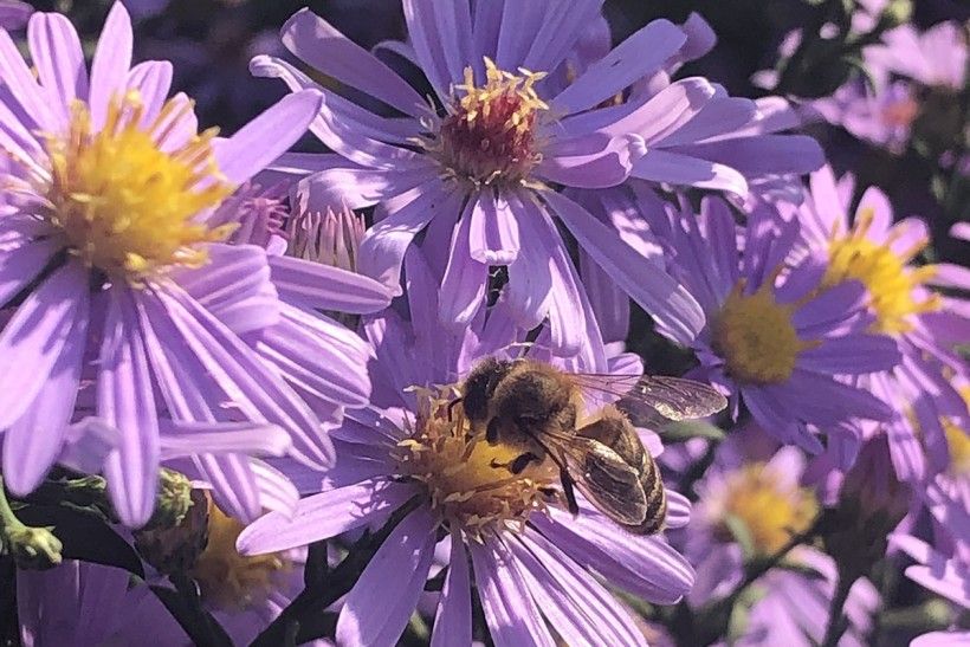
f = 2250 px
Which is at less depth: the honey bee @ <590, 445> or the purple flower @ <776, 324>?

honey bee

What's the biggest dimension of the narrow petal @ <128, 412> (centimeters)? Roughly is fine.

1

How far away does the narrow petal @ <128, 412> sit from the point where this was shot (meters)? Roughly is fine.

0.10

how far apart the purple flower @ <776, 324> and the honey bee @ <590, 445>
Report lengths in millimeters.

32

